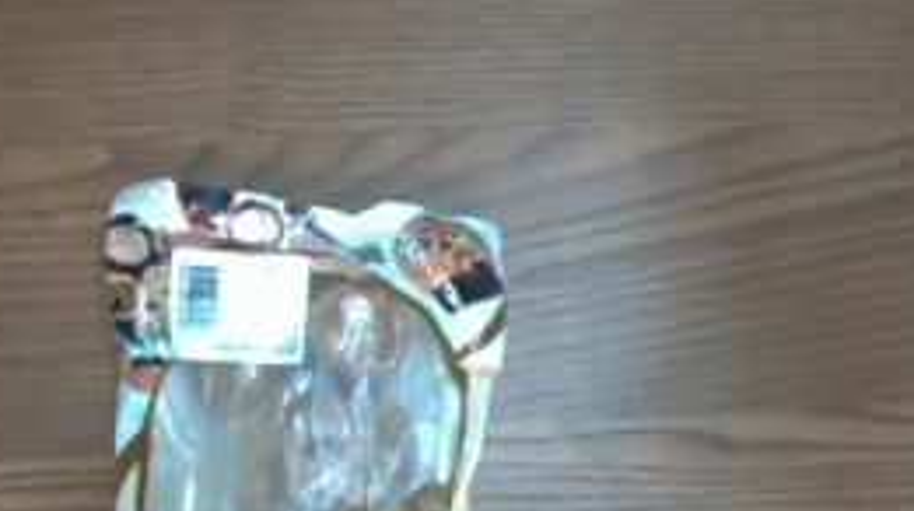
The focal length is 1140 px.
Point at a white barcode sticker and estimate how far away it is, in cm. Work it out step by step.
Location: (236, 288)
Endpoints: (169, 303), (305, 310)
Span in the image = √((305 - 169)² + (310 - 303)²) = 136 px
Real span ≈ 4.9 cm
Depth = focal length × real span / span in the image = 1140 × 4.9 / 136 = 41.1 cm
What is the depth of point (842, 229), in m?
0.466
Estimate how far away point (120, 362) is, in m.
0.437
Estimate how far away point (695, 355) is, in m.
0.454
